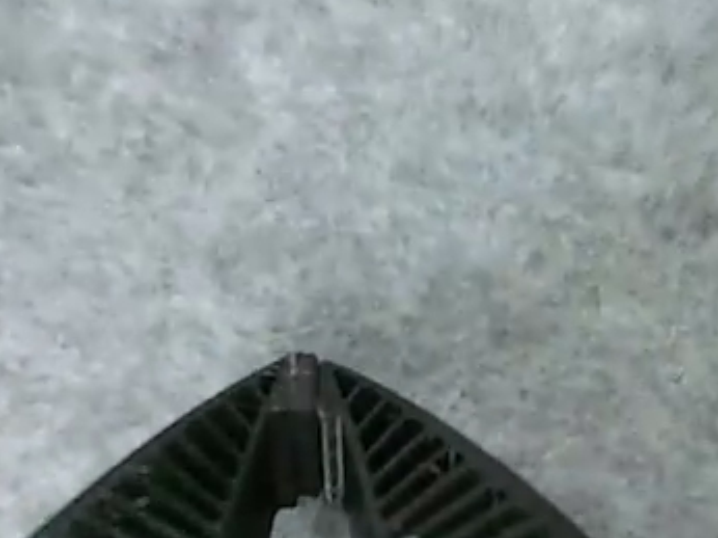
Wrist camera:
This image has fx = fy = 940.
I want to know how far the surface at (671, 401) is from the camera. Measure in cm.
roughly 12.6 cm
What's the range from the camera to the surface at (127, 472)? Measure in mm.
roughly 100 mm
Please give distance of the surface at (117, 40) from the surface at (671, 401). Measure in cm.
roughly 8.7 cm
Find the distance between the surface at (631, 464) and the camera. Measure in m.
roughly 0.127 m
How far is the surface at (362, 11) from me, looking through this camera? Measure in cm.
roughly 12.3 cm
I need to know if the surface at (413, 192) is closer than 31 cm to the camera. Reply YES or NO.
YES
